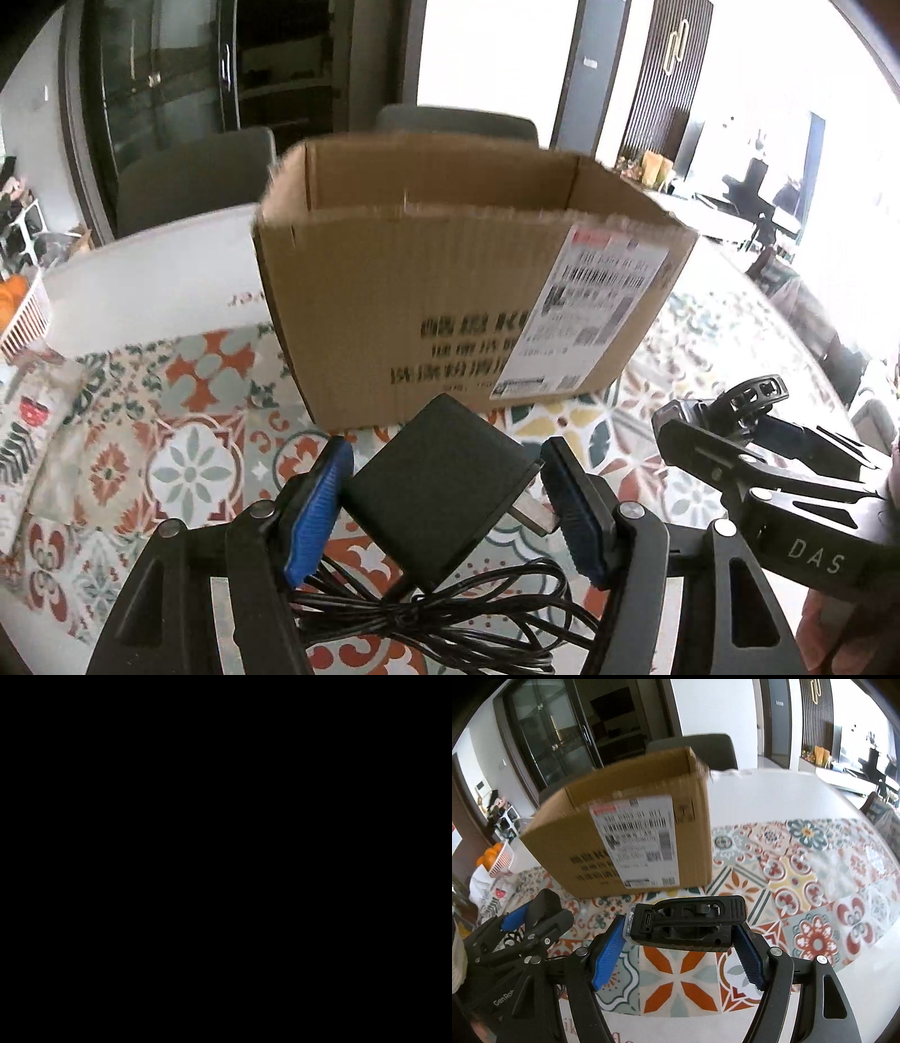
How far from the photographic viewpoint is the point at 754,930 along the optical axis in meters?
0.189

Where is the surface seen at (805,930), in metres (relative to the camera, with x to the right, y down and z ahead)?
(0.165, 0.077, 0.170)

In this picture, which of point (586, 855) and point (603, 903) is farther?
point (603, 903)

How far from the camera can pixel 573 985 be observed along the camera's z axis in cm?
4.8

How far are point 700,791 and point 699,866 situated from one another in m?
0.093

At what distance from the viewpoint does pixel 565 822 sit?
14.1 cm

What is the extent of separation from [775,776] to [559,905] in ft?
2.072

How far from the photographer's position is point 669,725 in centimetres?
100.5

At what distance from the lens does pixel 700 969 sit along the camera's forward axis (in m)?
0.175

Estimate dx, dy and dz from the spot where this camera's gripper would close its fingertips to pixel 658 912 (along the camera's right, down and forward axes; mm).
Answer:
(-13, -12, -28)

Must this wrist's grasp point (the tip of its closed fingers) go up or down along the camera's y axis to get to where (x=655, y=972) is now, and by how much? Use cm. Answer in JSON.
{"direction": "down", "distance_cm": 8.4}

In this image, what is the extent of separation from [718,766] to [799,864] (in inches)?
21.91

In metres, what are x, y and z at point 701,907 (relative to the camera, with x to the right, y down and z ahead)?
(0.012, 0.018, 0.088)

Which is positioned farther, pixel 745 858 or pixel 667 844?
pixel 745 858

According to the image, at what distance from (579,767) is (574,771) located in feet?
0.251

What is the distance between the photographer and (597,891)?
0.240 m

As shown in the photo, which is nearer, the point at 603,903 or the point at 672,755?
the point at 672,755

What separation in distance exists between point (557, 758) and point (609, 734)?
1.842 m

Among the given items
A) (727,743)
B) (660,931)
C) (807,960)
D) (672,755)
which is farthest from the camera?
(727,743)

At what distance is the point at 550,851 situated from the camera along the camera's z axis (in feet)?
0.556

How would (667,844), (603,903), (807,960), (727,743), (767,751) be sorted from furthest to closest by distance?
1. (767,751)
2. (727,743)
3. (603,903)
4. (667,844)
5. (807,960)

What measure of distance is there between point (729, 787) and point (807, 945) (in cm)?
40.8

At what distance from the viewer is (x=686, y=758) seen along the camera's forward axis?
0.730ft

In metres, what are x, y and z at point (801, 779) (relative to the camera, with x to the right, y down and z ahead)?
(0.418, -0.315, 0.413)

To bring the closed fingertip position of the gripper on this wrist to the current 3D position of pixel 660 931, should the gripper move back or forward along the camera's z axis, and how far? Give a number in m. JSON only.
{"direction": "back", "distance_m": 0.030}

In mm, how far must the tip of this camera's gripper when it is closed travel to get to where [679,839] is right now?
79

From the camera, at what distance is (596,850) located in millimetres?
174
